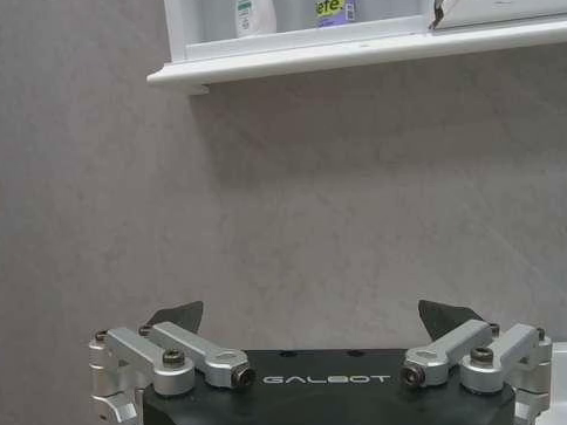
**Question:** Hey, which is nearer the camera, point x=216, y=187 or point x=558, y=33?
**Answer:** point x=558, y=33

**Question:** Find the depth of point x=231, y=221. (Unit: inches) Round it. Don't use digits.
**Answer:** twenty-four inches

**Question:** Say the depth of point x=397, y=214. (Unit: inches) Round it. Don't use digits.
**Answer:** twenty-three inches

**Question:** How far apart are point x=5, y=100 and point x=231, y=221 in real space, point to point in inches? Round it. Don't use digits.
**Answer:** fourteen inches

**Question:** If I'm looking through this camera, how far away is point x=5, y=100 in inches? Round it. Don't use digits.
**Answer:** twenty-five inches

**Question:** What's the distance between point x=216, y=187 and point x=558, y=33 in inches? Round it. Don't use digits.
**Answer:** seventeen inches

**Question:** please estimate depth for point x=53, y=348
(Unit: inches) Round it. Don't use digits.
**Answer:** twenty-seven inches

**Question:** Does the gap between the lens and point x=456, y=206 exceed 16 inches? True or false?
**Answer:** true

